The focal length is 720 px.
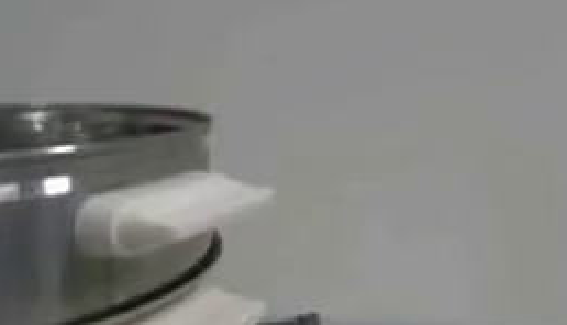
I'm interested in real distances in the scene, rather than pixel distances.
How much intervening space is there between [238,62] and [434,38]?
6.26 inches

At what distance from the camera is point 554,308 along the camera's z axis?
1.854 ft

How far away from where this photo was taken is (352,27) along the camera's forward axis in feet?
1.855

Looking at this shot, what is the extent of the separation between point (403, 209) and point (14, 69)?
346 mm

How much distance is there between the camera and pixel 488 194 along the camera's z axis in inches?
22.11

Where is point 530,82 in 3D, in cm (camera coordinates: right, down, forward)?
(19.2, -6.3, 53.5)

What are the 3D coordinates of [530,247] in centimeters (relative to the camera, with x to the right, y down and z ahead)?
(20.1, 6.9, 56.0)

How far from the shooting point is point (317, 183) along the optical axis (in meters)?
0.599

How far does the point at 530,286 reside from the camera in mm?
566

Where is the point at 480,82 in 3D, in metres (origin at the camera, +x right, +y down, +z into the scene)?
(0.154, -0.063, 0.547)

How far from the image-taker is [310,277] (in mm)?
618

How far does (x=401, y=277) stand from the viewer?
0.596 metres

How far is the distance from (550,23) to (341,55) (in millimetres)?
165

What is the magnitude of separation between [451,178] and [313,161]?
0.114 m

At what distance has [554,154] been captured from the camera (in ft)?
1.775

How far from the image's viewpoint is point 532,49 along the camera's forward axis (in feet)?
1.740
